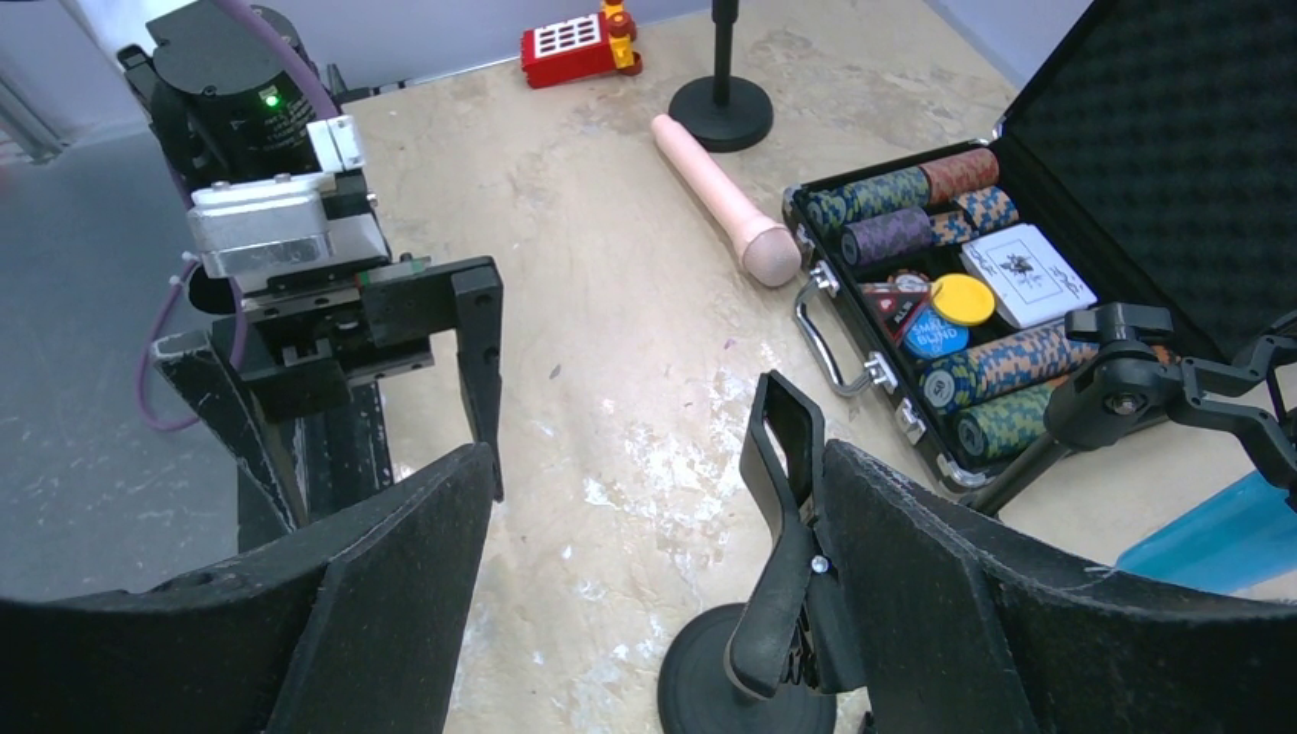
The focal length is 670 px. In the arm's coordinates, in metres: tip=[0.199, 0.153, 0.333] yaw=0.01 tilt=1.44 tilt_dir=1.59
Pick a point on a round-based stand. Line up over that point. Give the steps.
Round-based stand: at (695, 679)
Spot straight below the gripper: (678, 723)
Offset right in the image ≈ 0.011 m
Offset up in the image ≈ 0.023 m
Image right, in the arm's axes = (cos(yaw), sin(yaw)) = (cos(0.01), sin(0.01)) = (1.000, 0.010)
Image up, in the arm's axes = (-sin(yaw), cos(yaw)) = (-0.010, 1.000)
Move = offset right * image right + offset up * image up = 0.011 * (1.000, 0.010) + 0.023 * (-0.010, 1.000) = (0.011, 0.023) m
Target = tip + move = (0.199, 0.153) + (0.011, 0.023) = (0.210, 0.176) m
Length of the move = sqrt(0.011^2 + 0.023^2) = 0.025 m
Lined up before moving (within 0.02 m)? 0.025 >= 0.02, so no
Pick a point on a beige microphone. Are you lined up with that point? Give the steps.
Beige microphone: at (763, 243)
Spot straight below the gripper: (678, 723)
Offset right in the image ≈ 0.077 m
Offset up in the image ≈ 0.344 m
Image right, in the arm's axes = (cos(yaw), sin(yaw)) = (cos(0.01), sin(0.01)) = (1.000, 0.010)
Image up, in the arm's axes = (-sin(yaw), cos(yaw)) = (-0.010, 1.000)
Move = offset right * image right + offset up * image up = 0.077 * (1.000, 0.010) + 0.344 * (-0.010, 1.000) = (0.074, 0.345) m
Target = tip + move = (0.199, 0.153) + (0.074, 0.345) = (0.273, 0.498) m
Length of the move = sqrt(0.074^2 + 0.345^2) = 0.353 m
Lined up (within 0.02 m)? 0.353 >= 0.02, so no
